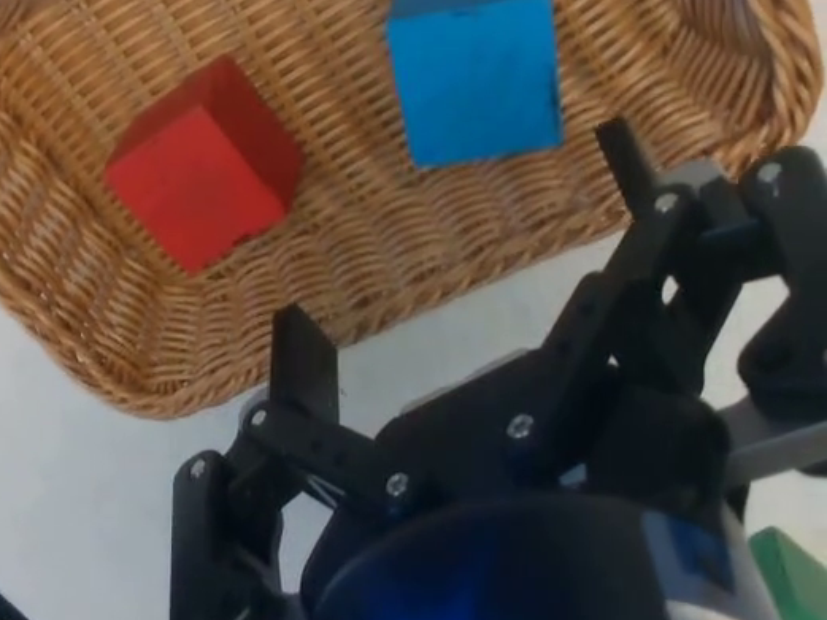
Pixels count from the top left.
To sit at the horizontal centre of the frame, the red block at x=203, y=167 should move right.
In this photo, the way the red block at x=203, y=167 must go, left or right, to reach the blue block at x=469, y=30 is right.
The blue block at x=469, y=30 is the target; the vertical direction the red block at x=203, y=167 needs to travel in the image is up.
